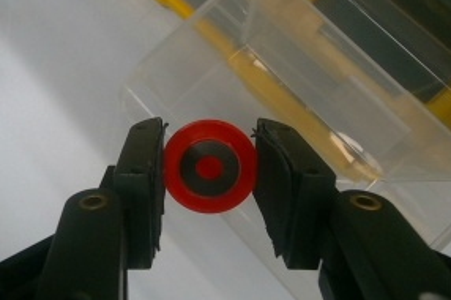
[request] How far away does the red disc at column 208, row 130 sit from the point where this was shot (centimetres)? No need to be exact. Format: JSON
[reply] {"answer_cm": 9}
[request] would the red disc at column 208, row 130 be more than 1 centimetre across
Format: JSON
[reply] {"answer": true}
